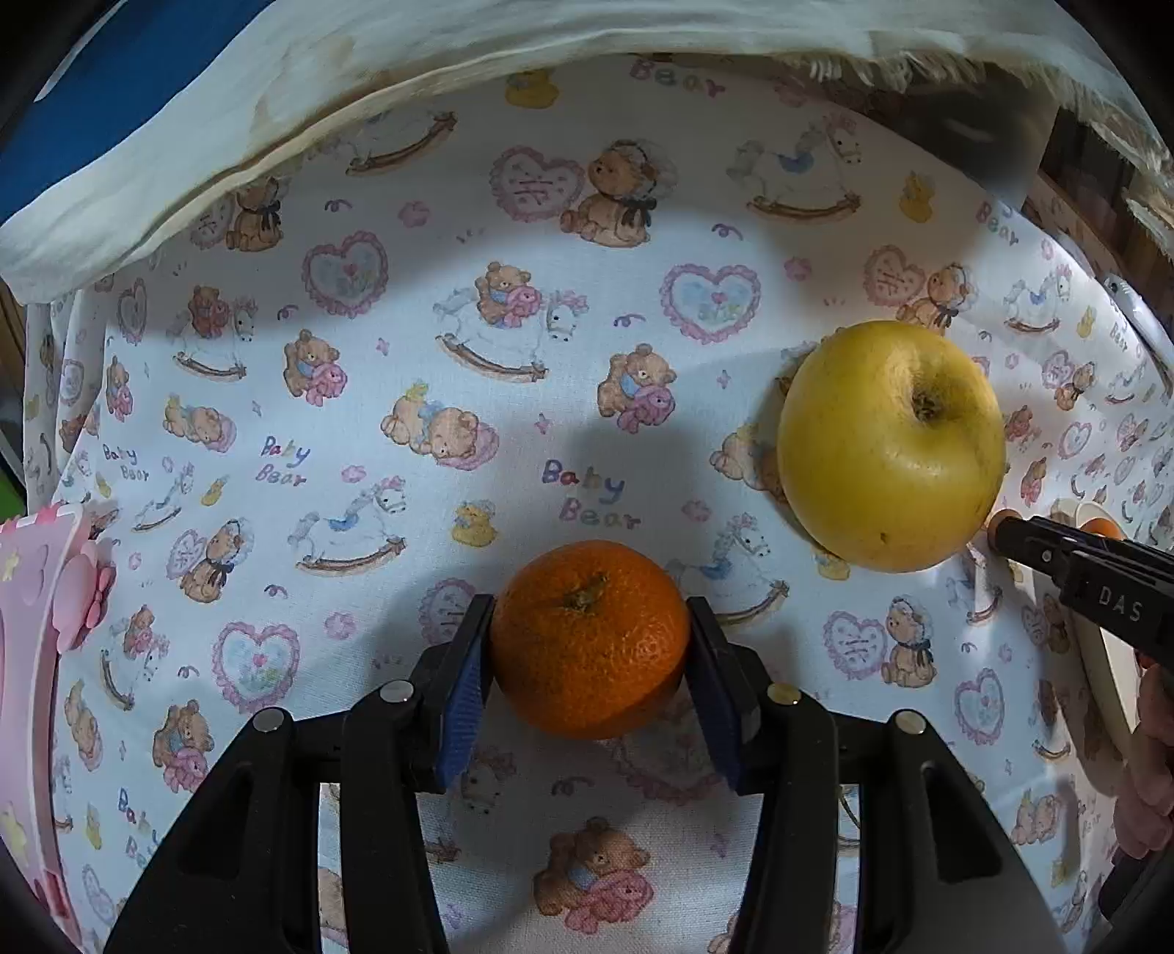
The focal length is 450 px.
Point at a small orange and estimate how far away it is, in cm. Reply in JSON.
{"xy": [588, 630], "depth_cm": 9.0}
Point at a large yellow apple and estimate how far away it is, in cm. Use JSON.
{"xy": [890, 425], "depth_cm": 10.1}
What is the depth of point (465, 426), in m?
0.169
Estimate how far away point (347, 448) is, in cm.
16.7
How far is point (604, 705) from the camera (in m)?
0.087
